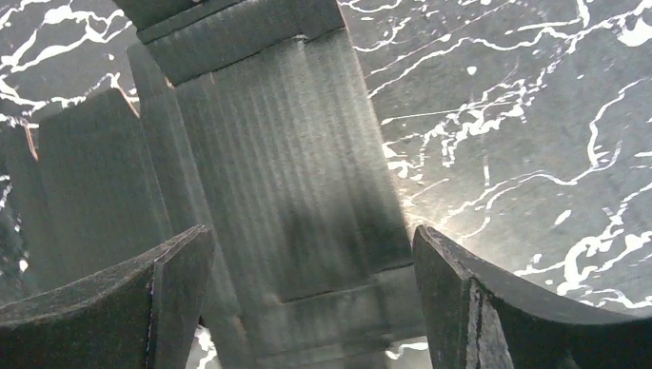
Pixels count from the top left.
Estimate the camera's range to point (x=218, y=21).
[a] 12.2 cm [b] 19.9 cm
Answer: b
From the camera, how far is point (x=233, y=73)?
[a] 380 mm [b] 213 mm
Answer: b
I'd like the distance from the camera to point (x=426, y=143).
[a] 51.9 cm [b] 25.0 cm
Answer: b
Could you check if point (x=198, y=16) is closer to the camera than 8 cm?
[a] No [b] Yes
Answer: a
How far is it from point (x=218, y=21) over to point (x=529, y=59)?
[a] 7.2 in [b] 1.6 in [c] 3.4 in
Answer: a
